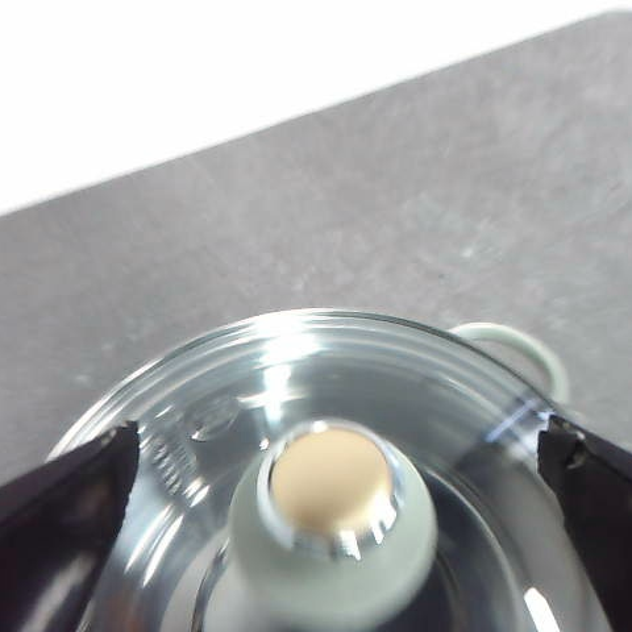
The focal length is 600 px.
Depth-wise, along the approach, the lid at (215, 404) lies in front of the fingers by 13.8 centimeters.
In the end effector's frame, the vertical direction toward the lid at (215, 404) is down.
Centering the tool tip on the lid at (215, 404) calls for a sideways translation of 6.1 centimeters left.
